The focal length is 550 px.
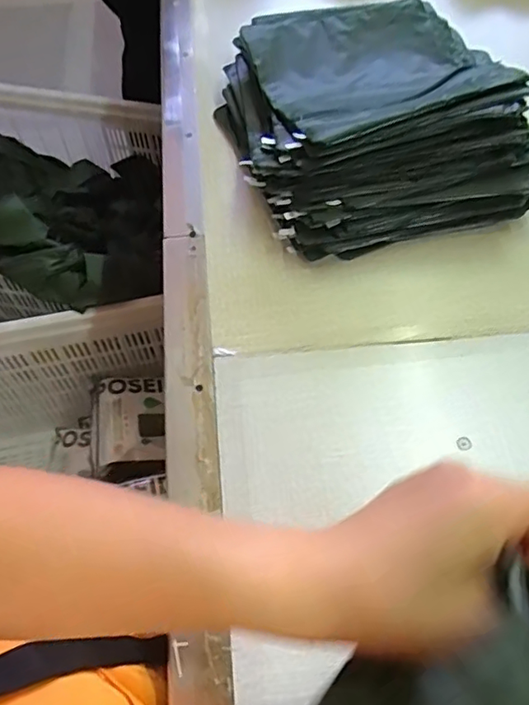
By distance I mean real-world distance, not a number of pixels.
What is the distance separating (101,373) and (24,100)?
78.9 cm

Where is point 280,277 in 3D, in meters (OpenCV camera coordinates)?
(0.019, -0.086, 0.633)

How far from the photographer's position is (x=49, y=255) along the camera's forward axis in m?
1.114

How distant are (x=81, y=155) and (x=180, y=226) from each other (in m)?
1.059

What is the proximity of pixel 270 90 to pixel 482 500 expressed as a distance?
25.37 inches

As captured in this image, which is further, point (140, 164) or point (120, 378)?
point (140, 164)

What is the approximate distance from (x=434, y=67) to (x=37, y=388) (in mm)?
981

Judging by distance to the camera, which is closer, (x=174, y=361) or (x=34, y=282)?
(x=174, y=361)

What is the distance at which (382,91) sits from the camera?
2.348ft

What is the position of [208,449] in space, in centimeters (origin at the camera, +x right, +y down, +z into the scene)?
(-5.3, 9.2, 52.1)

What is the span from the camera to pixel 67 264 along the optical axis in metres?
1.119

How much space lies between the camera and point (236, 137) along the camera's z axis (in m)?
0.750

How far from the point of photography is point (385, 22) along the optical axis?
2.584ft

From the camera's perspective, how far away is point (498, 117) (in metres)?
0.606

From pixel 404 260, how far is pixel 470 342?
0.402ft

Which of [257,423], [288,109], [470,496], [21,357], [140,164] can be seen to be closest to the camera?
[470,496]

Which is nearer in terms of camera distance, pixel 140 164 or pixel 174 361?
pixel 174 361

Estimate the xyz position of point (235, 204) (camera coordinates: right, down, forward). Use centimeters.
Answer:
(-3.6, -18.1, 68.2)

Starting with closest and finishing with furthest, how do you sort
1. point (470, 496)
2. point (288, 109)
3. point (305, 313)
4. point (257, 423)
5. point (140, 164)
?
point (470, 496) → point (257, 423) → point (305, 313) → point (288, 109) → point (140, 164)

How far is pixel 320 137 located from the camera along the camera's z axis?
600 mm

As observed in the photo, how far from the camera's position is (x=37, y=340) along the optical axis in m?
1.105

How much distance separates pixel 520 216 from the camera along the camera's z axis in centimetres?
66.3

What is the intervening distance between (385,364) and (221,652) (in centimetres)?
31.3
